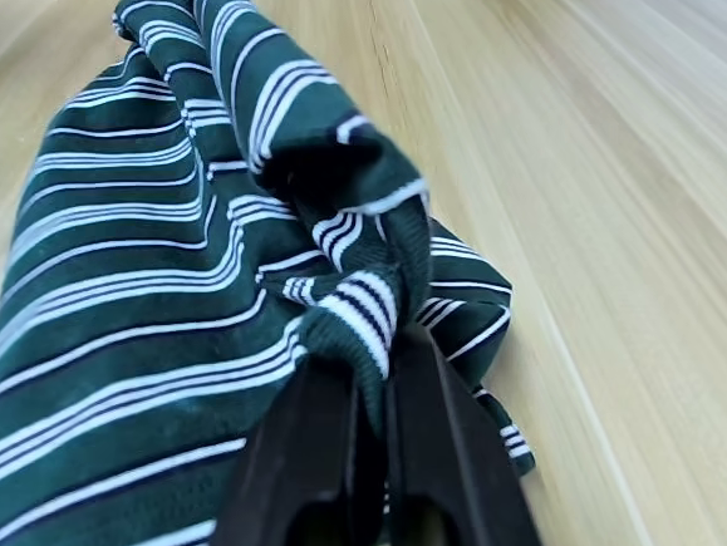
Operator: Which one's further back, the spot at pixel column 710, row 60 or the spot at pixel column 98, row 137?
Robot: the spot at pixel column 710, row 60
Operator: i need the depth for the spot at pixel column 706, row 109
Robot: 0.334 m
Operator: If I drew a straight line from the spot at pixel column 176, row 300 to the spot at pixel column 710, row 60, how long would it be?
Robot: 0.576 m
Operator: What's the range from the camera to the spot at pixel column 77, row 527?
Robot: 0.093 m
